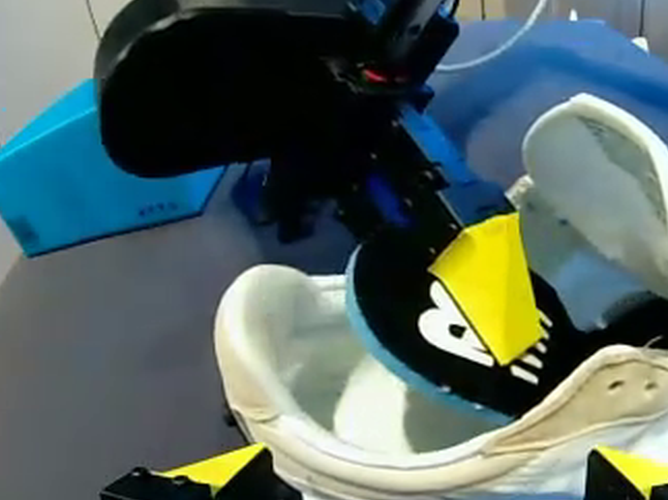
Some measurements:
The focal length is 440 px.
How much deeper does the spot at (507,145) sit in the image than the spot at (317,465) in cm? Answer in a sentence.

The camera's distance to the spot at (507,145) is greater than its distance to the spot at (317,465) by 26.4 centimeters.

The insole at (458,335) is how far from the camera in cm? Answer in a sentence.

In this image, the depth of the insole at (458,335) is roughly 11.9 centimeters.

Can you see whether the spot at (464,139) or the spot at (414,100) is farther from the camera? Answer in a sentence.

Checking the spot at (464,139) against the spot at (414,100), the farther from the camera turns out to be the spot at (464,139).

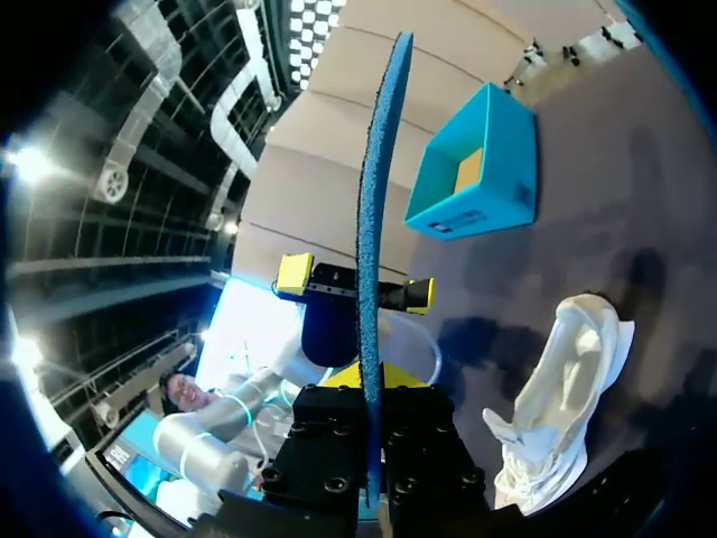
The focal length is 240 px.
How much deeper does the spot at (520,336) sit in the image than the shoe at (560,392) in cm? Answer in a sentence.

The camera's distance to the spot at (520,336) is greater than its distance to the shoe at (560,392) by 13.7 centimeters.

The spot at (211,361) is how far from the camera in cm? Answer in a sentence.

In this image, the depth of the spot at (211,361) is roughly 140.4 centimeters.

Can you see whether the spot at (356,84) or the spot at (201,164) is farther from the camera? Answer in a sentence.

Checking the spot at (356,84) against the spot at (201,164), the farther from the camera turns out to be the spot at (201,164).

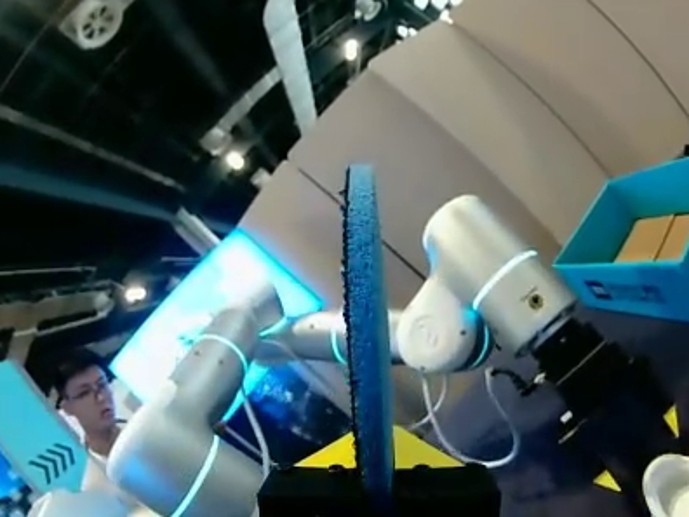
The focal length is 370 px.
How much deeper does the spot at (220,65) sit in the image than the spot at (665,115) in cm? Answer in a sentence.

The camera's distance to the spot at (220,65) is greater than its distance to the spot at (665,115) by 304.4 centimeters.

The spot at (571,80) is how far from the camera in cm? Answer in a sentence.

In this image, the depth of the spot at (571,80) is roughly 182.0 centimeters.

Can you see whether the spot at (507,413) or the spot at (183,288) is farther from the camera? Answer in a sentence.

Checking the spot at (507,413) against the spot at (183,288), the farther from the camera turns out to be the spot at (183,288).

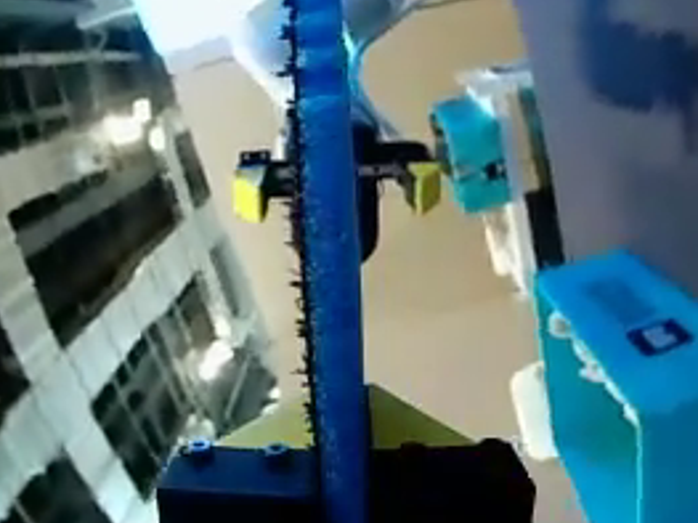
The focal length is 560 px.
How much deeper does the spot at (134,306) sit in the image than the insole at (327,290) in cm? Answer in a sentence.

The camera's distance to the spot at (134,306) is greater than its distance to the insole at (327,290) by 570.7 centimeters.

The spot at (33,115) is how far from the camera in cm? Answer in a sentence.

In this image, the depth of the spot at (33,115) is roughly 459.7 centimeters.

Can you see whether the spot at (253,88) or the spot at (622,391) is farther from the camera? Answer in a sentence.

Checking the spot at (253,88) against the spot at (622,391), the farther from the camera turns out to be the spot at (253,88).

